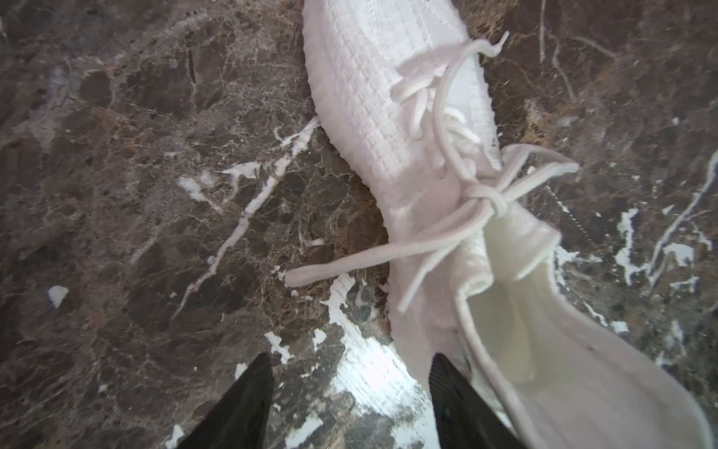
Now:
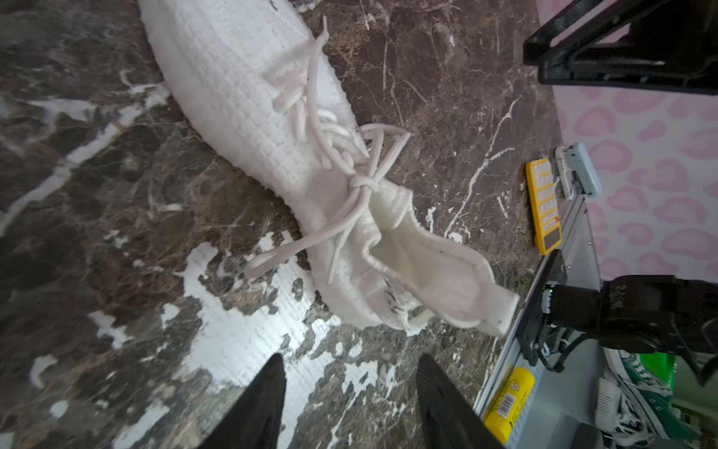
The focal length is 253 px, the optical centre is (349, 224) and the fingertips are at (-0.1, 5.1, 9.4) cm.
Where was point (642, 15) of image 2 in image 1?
out of view
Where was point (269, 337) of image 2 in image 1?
[406, 370]
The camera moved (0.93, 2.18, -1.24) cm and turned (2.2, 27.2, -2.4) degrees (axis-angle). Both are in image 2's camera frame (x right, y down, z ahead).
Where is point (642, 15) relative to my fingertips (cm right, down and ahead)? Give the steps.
Match in image 1: out of view, so can't triangulate
Depth ~ 12.1 cm
Right of the camera ~ 14.1 cm
Down from the camera ~ -9.4 cm
From the fingertips = (right, down, depth) - fingertips = (14.1, -9.4, 12.1) - (-0.1, 5.1, 9.4) = (14.2, -14.5, 2.7) cm
Between the fingers? no
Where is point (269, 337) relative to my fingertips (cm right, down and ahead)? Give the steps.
Match in image 1: (406, 370)
Lens distortion: small
With the camera's turn undone = (406, 370) rotated by (-2.2, -27.2, 2.4) degrees = (277, 385)
Shift in y = 385 - 337 = 48 px
Pixels from centre = 385 - 224 = 161 px
Depth = (focal length * move down - pixels from centre * move ahead) / shift = (253 * 2.18 - 161 * (-1.24)) / 48 = (551.54 - (-199.64)) / 48 = 751.18 / 48 = 15.6 cm
Right of the camera ~ -5.0 cm
Down from the camera ~ 6.6 cm
From the fingertips = (right, down, depth) - fingertips = (-5.0, 6.6, 15.6) - (-0.1, 5.1, 9.4) = (-4.9, 1.5, 6.2) cm
Between the fingers? no
